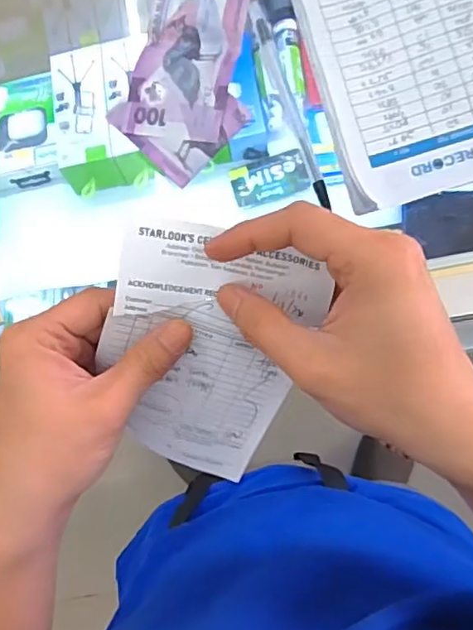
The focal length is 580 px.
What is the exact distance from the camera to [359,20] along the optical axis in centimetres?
39.1

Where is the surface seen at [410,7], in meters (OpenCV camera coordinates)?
(0.107, -0.192, 0.388)

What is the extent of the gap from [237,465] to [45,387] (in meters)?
0.137

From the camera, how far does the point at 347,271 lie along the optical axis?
25.1 cm

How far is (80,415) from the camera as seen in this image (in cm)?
26.7

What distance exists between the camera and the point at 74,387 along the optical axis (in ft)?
0.881

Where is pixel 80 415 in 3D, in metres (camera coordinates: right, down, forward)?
(-0.074, 0.047, 0.267)

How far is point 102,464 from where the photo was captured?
277 millimetres

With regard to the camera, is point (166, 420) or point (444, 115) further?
point (444, 115)

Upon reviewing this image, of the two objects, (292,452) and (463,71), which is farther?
(292,452)

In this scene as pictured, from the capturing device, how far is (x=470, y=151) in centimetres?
37.2

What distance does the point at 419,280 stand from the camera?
248 mm

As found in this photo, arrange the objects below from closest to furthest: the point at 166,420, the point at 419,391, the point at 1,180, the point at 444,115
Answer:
the point at 419,391 < the point at 166,420 < the point at 444,115 < the point at 1,180

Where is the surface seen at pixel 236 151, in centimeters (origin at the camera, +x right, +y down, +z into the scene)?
(-0.2, -17.9, 65.5)

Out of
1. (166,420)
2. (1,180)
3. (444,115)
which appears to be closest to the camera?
(166,420)

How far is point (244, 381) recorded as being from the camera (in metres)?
0.318

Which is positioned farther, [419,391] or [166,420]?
[166,420]

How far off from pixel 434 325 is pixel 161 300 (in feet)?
0.414

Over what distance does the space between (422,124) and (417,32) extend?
59 mm

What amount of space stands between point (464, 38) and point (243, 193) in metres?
0.300

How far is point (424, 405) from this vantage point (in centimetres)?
24.9

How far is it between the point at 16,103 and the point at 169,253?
51.3 centimetres

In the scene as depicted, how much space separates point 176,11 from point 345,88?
0.419 feet
